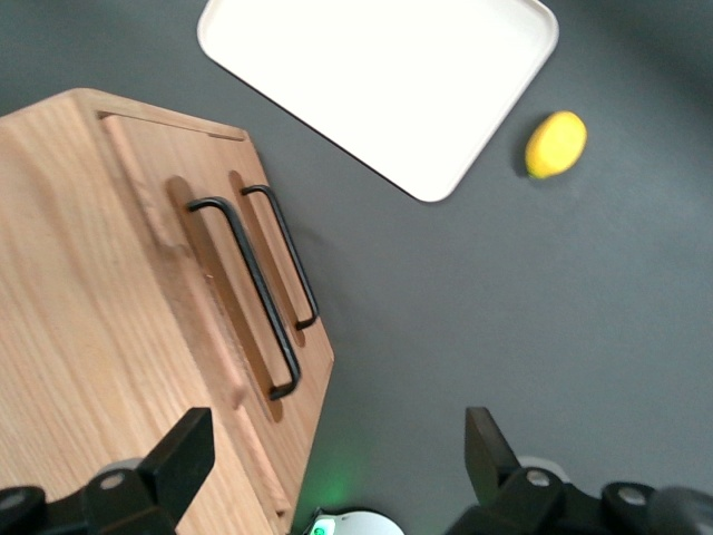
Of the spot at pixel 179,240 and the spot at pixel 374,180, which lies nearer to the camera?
the spot at pixel 179,240
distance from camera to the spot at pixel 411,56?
53.0cm
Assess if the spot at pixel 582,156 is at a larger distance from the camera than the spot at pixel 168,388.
yes
